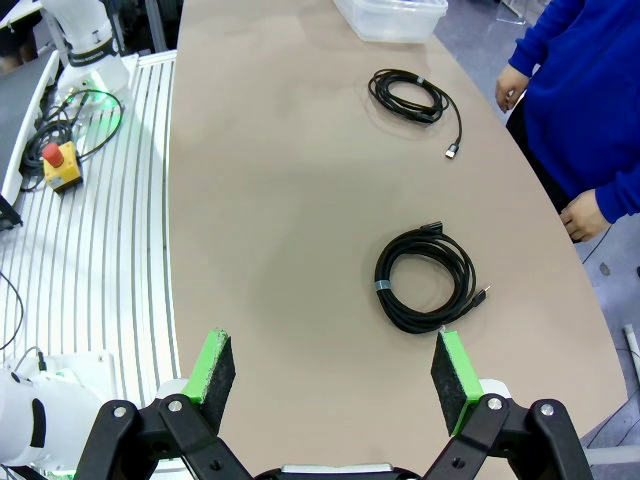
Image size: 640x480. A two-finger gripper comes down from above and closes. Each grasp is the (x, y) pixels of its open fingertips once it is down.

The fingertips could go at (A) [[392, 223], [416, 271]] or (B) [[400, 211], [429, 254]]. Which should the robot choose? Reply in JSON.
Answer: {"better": "A", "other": "finger_hits_object"}

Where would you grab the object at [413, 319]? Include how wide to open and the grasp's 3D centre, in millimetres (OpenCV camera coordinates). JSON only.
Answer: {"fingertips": [[433, 286], [461, 338]], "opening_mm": 73, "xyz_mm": [154, 76, 417]}

